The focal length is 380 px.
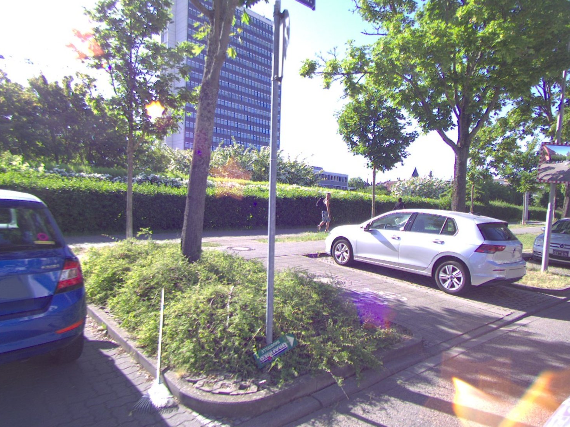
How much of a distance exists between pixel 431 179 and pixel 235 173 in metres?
40.5

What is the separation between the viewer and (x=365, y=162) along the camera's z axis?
655 inches

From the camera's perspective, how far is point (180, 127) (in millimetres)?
9615

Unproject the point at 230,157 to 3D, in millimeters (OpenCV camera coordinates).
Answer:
(-5117, -5032, 35700)

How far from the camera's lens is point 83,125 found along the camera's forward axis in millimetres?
24752

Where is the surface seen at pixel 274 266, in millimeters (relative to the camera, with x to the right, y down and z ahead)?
(-226, 1068, 8071)

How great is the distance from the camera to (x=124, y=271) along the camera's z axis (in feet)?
16.6

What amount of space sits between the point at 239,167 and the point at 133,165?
2787 cm

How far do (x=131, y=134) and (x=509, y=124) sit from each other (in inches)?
579

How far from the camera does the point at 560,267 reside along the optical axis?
11.3 meters

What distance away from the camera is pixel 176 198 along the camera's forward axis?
45.5 ft

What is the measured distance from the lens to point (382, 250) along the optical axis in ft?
27.1

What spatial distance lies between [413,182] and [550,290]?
197ft

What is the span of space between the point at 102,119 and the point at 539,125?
17654 mm

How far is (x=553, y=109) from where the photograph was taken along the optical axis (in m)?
16.5

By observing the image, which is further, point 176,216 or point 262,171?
point 262,171

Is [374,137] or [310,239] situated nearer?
[310,239]

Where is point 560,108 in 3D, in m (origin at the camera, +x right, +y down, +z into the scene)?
(10.35, -3.80, 14.95)

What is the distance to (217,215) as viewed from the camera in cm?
1504

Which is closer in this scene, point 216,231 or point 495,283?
point 495,283

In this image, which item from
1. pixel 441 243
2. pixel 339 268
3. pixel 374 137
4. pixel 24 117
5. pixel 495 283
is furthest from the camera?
pixel 24 117

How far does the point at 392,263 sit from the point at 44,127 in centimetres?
2404

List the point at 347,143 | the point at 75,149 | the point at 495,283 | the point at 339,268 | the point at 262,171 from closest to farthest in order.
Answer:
the point at 495,283, the point at 339,268, the point at 347,143, the point at 75,149, the point at 262,171
